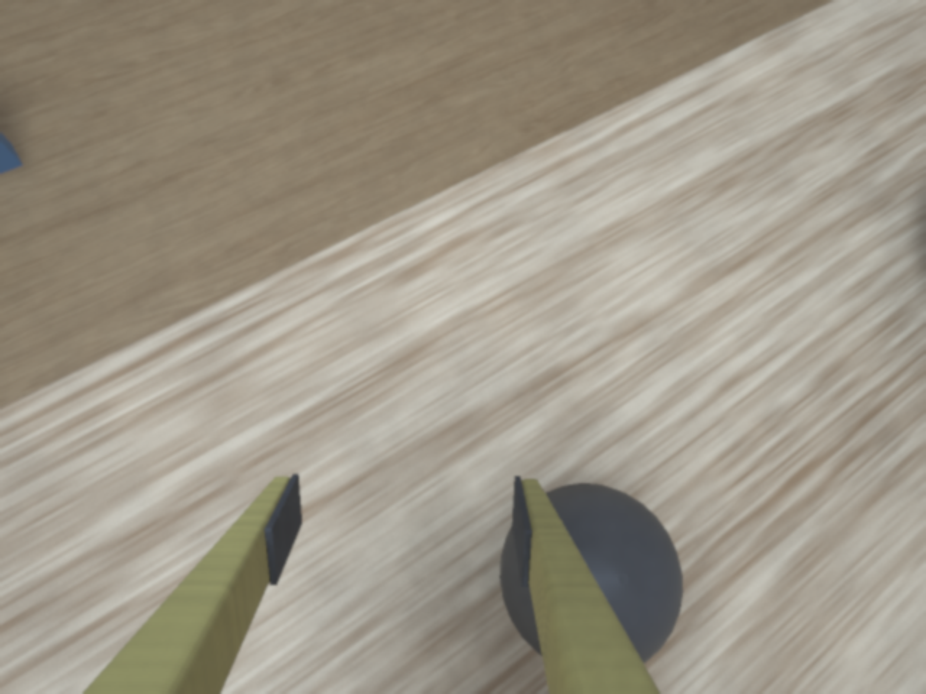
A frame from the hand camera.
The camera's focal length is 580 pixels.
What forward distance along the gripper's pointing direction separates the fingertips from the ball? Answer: About 1.3 inches.
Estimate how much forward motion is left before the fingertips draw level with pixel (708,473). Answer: About 4.5 inches.
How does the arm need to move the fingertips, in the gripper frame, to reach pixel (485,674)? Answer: 0.9 inches to the right, 4.6 inches down, 2.2 inches forward.
